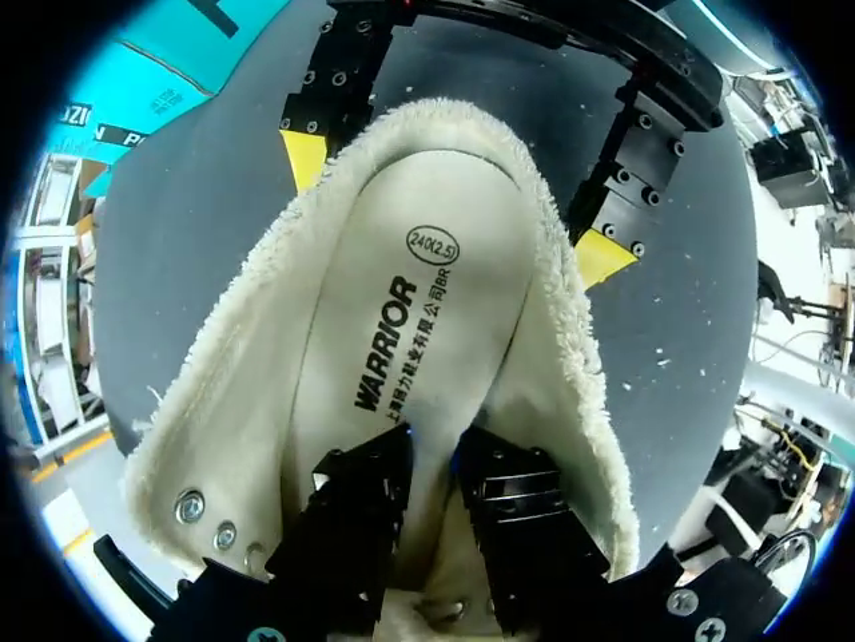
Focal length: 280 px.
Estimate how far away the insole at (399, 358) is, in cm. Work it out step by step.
Physical size ≈ 6.5 cm
Endpoints: (312, 327), (488, 390)
Size in pixels = √((488 − 312)² + (390 − 327)²) = 187 px
Depth = focal length × physical size / size in pixels = 280 × 6.5 / 187 = 9.7 cm
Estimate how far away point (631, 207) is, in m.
0.062
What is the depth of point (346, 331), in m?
0.093
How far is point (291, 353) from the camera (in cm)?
8.6
